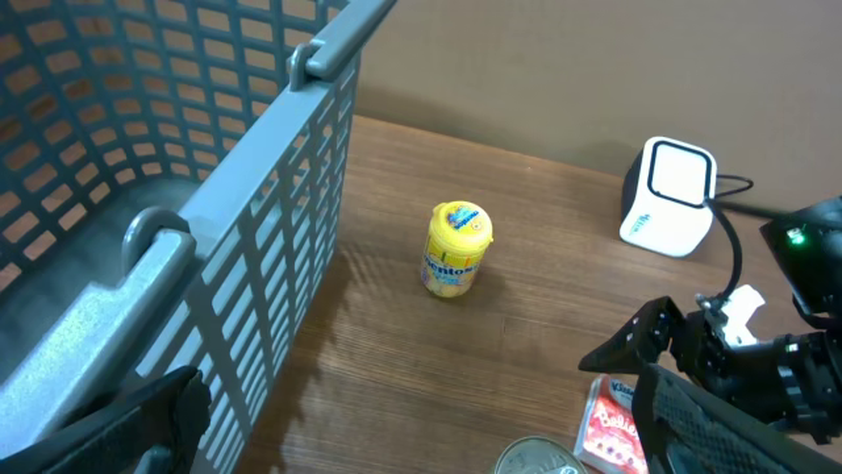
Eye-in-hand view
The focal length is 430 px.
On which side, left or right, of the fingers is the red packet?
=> Right
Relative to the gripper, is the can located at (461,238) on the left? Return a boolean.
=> False
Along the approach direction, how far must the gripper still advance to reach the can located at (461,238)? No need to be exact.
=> 263 millimetres
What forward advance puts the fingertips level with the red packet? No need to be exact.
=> 155 millimetres
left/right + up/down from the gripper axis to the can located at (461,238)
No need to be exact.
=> Right 35 millimetres, then down 93 millimetres
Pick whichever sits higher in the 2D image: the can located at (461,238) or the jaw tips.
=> The can located at (461,238)
